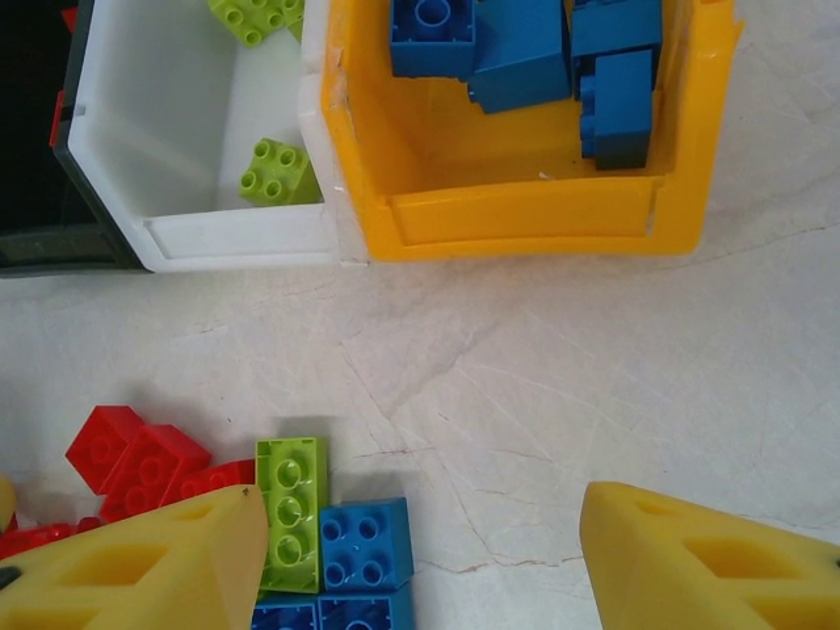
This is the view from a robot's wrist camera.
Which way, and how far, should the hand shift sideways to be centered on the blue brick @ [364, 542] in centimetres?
2.1cm to the left

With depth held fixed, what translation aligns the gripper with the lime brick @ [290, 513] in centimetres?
5.7cm to the left / 10.7cm down

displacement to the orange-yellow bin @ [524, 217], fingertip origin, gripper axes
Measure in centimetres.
3.7cm to the right / 2.4cm up / 11.1cm forward

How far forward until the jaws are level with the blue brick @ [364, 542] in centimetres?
7.4cm

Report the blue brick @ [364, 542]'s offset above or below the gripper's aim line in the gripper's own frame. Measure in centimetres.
9.7cm down

